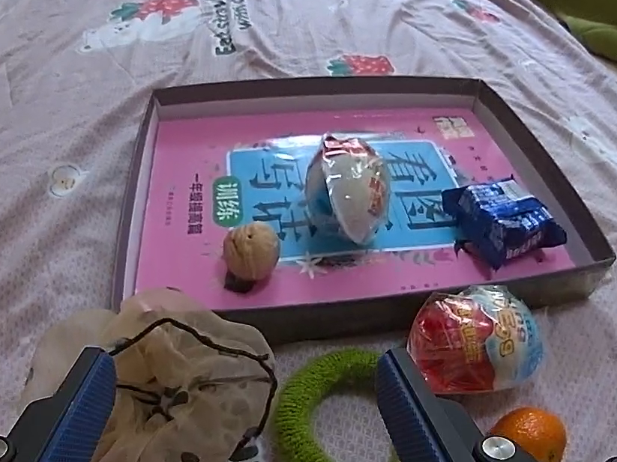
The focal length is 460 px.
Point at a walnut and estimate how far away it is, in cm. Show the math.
Location: (250, 249)
Edges: (223, 257), (278, 257)
Apparent size = 278 − 223 = 55 px
True size ≈ 3.1 cm
Depth = focal length × true size ÷ apparent size = 460 × 3.1 ÷ 55 = 25.9 cm
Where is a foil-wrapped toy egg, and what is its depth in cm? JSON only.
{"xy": [349, 187], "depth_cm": 25.3}
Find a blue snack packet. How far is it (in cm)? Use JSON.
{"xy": [509, 225], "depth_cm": 24.8}
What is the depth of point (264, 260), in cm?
25.1
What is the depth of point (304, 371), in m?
0.204
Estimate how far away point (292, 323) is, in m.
0.228
